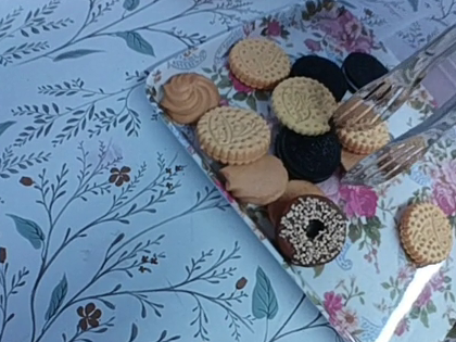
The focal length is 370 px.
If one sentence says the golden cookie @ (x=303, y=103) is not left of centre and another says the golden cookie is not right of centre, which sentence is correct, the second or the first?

The first

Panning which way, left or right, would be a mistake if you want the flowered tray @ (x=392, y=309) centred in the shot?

Left

